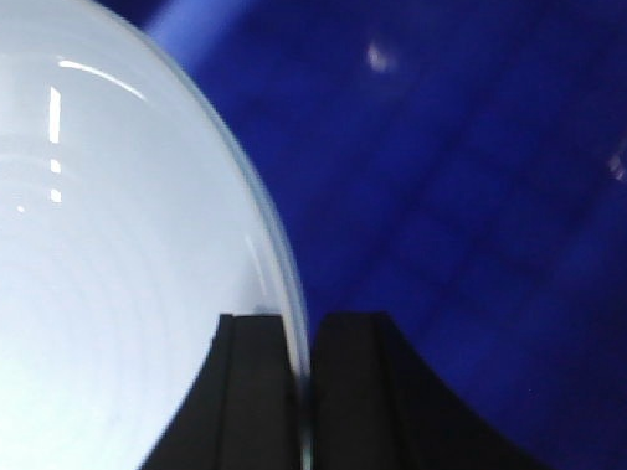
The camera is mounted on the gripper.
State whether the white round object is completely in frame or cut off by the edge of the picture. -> Cut off by the edge
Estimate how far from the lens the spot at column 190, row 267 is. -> The depth of the spot at column 190, row 267 is 0.136 metres.
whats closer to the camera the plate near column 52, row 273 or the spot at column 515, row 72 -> In this photo, of the plate near column 52, row 273 and the spot at column 515, row 72, the one closer to the camera is the plate near column 52, row 273.
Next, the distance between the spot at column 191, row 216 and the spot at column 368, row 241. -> The spot at column 191, row 216 and the spot at column 368, row 241 sit about 0.146 metres from each other.
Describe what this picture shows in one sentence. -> A close-up of a shiny white round object, which looks like a plate, at the left, with dark gripper fingers at the bottom and a blurry dark blue surface behind.
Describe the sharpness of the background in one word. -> Blurry
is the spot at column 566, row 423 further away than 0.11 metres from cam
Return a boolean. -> True
